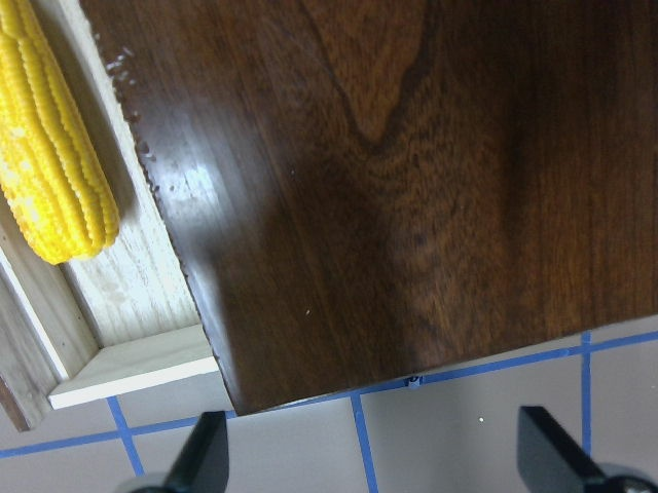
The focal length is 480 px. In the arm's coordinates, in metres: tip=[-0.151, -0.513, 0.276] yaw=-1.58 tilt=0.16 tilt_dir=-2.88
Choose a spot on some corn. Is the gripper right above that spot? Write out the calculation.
Corn: at (53, 184)
Spot straight below the gripper: (350, 324)
Gap right in the picture ≈ -0.152 m
Gap up in the picture ≈ 0.069 m
Picture right, in the arm's axes = (cos(yaw), sin(yaw)) = (cos(-1.58), sin(-1.58)) = (-0.009, -1.000)
Picture up, in the arm's axes = (-sin(yaw), cos(yaw)) = (1.000, -0.009)
Move = gap right · picture right + gap up · picture up = -0.152 · (-0.009, -1.000) + 0.069 · (1.000, -0.009) = (0.070, 0.151) m
Target = tip + move = (-0.151, -0.513) + (0.070, 0.151) = (-0.081, -0.362) m
Distance to move = √(0.070² + 0.151²) = 0.166 m
Lined up (within 0.02 m)? 0.166 ≥ 0.02, so no
